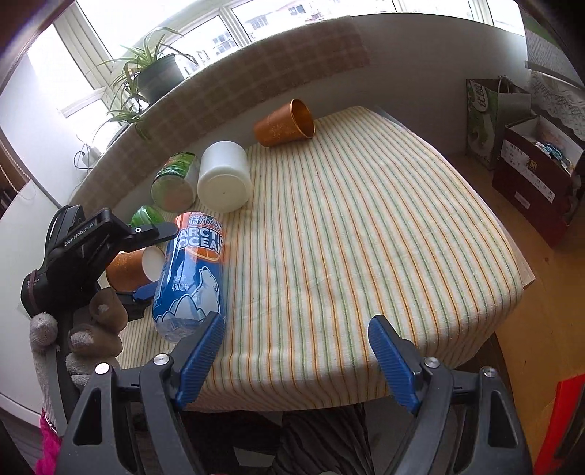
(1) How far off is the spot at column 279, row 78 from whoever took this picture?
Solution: The spot at column 279, row 78 sits about 34.7 centimeters away.
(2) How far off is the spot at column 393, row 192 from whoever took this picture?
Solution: The spot at column 393, row 192 sits about 21.0 centimeters away.
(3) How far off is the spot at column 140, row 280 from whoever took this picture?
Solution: The spot at column 140, row 280 sits about 24.9 centimeters away.
